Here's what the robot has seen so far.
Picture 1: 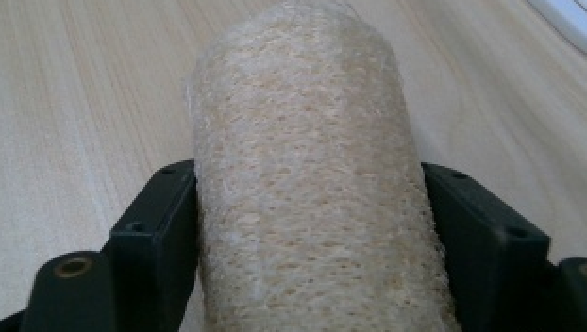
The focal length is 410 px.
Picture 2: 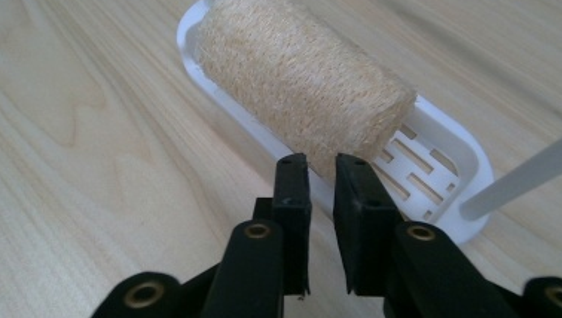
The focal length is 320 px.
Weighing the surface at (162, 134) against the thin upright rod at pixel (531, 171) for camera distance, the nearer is the thin upright rod at pixel (531, 171).
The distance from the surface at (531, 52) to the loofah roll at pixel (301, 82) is 0.161 m.
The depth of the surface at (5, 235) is 0.130 m.
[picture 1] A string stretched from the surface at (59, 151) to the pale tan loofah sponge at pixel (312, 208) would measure 0.092 m.
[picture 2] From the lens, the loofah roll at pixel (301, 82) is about 0.103 m away.
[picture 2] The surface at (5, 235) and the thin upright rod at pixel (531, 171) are 0.186 m apart.
